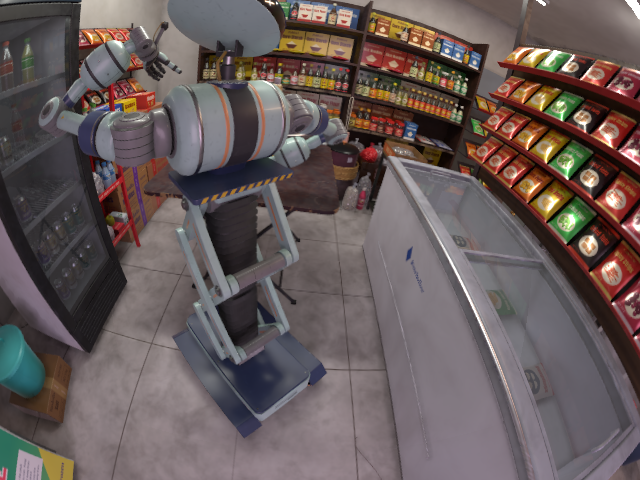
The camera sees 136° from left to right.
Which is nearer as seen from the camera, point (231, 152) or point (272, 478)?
point (231, 152)

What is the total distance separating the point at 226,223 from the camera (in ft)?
2.213

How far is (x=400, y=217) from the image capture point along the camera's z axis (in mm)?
1472

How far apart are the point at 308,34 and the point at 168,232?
97.26 inches

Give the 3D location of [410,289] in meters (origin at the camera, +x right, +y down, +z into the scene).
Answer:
(0.435, 0.238, 1.237)

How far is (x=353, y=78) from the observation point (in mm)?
2527

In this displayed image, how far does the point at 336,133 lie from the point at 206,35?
2.116ft

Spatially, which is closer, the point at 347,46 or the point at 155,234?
the point at 155,234

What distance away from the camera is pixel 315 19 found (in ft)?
6.803

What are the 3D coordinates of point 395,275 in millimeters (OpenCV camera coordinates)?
(417, 196, 1446)

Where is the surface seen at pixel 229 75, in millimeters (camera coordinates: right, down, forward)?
(-205, -373, 512)

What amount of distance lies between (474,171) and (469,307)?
4.911 feet

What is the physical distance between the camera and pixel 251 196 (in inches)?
27.47

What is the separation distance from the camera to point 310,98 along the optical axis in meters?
2.816

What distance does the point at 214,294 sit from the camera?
31.00 inches

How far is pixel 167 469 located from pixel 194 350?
0.623 meters

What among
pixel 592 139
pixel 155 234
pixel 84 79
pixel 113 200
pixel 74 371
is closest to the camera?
pixel 84 79

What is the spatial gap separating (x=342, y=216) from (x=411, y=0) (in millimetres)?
2725

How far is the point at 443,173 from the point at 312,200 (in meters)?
1.059

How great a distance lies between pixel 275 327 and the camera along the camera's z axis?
3.248 ft

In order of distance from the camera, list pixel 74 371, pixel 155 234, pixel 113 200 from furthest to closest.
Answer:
pixel 155 234 → pixel 113 200 → pixel 74 371

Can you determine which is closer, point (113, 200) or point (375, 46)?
point (113, 200)

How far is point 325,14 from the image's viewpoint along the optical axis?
80.28 inches
